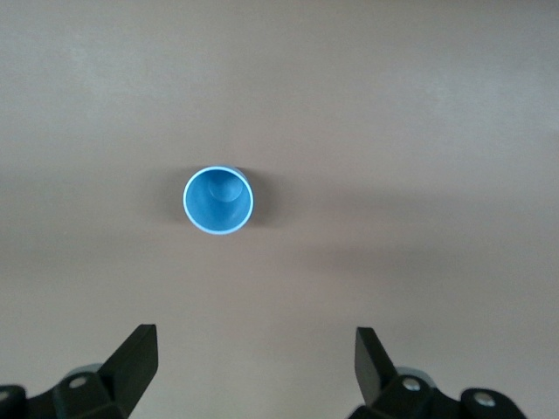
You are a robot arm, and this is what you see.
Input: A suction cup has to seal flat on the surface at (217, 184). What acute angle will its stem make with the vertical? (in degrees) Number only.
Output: 6
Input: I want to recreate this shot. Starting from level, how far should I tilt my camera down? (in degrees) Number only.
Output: 76
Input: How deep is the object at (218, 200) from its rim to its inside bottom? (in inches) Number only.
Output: 3.2
